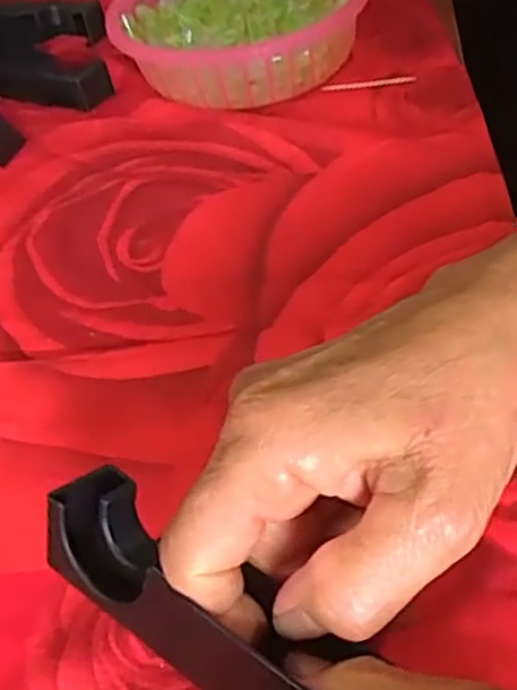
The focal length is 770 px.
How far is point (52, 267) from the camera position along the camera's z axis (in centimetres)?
41.9

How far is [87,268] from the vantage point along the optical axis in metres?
0.416

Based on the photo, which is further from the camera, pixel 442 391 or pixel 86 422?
pixel 86 422

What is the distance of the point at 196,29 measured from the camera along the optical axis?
504mm

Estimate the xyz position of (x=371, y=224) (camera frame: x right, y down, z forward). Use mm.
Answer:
(61, -64, 406)

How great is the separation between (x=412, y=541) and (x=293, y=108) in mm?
368

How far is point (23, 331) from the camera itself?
15.37 inches

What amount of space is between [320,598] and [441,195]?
0.912 ft

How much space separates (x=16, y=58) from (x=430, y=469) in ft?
1.528

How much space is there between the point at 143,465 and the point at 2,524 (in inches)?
2.25

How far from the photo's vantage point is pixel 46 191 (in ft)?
1.552

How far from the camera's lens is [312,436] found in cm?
19.2

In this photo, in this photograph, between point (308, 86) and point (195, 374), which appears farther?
point (308, 86)

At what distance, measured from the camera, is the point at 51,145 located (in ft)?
1.695

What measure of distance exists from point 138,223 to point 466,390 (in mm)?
283

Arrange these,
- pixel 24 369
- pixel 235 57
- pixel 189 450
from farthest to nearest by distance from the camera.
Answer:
pixel 235 57 → pixel 24 369 → pixel 189 450

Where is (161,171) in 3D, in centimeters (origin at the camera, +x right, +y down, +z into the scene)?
(-5.5, -10.2, 47.0)

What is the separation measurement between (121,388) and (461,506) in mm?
198

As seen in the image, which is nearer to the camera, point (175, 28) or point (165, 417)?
point (165, 417)

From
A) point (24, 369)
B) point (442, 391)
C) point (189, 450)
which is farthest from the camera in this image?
point (24, 369)

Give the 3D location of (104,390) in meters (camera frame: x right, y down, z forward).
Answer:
(-0.066, 0.021, 0.349)

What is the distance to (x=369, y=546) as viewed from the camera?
186 millimetres

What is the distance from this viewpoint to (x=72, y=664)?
0.259 metres
